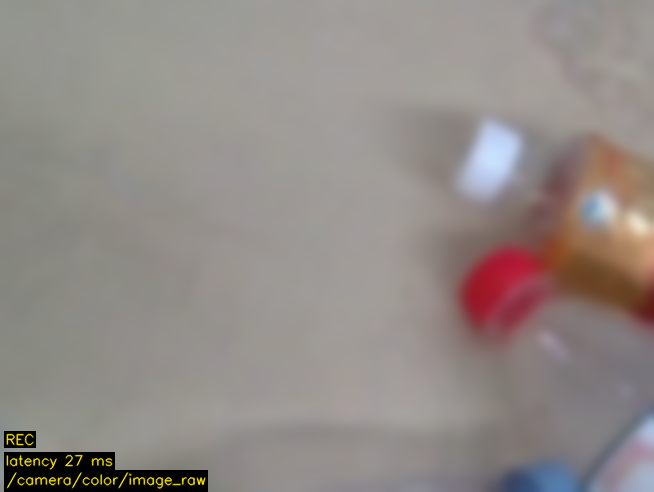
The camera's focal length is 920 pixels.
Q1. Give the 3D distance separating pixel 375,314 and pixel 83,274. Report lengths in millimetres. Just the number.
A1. 104

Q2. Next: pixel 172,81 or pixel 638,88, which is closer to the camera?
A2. pixel 172,81

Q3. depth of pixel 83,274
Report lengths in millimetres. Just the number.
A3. 317

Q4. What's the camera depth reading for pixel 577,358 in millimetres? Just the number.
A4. 300

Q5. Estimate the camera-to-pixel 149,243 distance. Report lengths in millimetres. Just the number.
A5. 330

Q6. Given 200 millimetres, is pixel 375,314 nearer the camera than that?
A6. no

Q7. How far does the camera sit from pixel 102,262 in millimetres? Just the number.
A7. 321

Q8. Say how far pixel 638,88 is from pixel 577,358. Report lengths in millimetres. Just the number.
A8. 201

